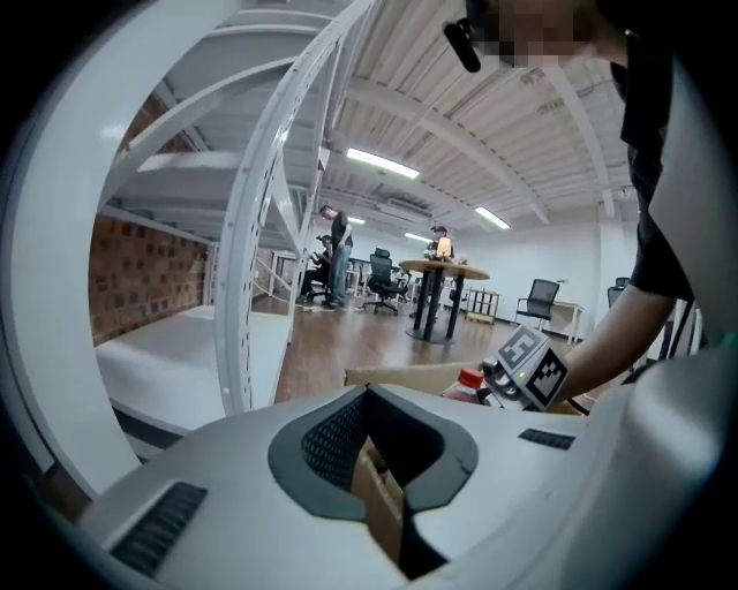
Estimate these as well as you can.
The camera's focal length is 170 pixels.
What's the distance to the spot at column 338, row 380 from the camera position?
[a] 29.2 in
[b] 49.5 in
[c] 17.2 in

a

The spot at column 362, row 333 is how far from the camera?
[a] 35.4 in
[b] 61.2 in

b

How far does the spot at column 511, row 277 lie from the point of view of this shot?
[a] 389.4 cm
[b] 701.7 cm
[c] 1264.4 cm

a

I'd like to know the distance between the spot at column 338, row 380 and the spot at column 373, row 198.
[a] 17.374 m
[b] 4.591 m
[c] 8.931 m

b

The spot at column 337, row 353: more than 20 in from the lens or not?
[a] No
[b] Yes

b

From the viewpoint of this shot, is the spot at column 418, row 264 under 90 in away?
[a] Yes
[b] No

a

